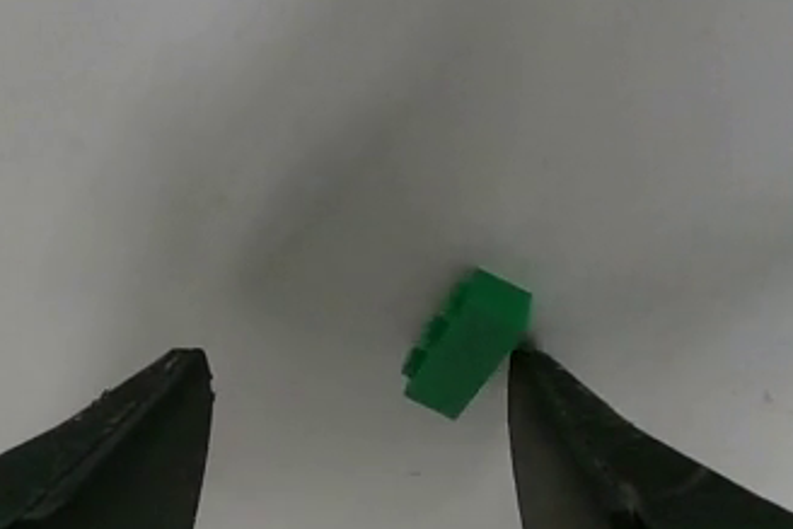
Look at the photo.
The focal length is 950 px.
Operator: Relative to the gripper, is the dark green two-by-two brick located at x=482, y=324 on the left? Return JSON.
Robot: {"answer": false}
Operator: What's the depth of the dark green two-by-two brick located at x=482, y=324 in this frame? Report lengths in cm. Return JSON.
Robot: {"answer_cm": 13.9}
